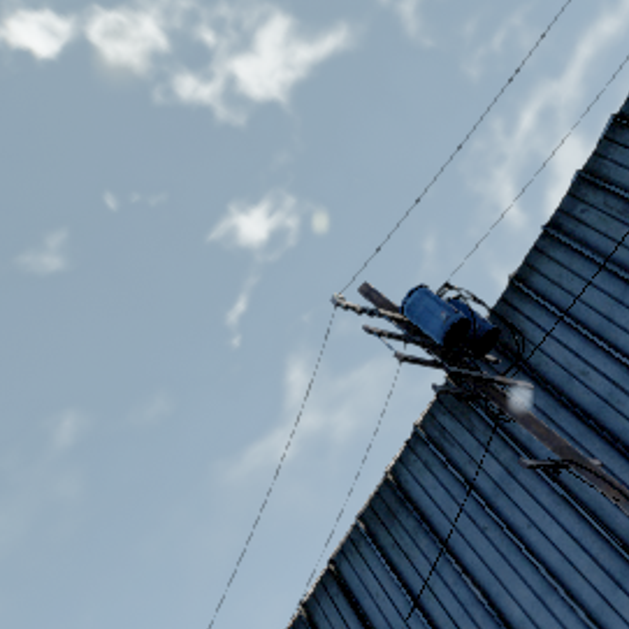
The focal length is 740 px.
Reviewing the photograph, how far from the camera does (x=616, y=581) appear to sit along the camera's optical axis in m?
13.2

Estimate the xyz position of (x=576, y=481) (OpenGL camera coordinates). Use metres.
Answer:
(5.33, -3.34, -14.41)

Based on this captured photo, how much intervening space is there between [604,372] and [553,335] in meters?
1.57

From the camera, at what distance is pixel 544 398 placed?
15.5 m

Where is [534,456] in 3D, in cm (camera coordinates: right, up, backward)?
(476, -299, -1534)

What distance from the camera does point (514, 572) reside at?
15.0 meters

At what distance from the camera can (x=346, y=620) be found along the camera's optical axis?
1828cm

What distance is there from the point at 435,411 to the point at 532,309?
3.51 metres

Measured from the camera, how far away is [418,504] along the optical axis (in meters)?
17.5

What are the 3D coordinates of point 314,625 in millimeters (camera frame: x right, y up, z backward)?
(151, -7838, -19121)

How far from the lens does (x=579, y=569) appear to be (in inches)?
546

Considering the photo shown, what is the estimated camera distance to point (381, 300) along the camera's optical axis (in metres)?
10.6

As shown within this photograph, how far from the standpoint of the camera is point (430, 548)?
16.9m

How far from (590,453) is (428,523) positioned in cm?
448

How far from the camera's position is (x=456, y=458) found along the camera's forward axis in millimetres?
16994

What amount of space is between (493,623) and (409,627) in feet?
7.70
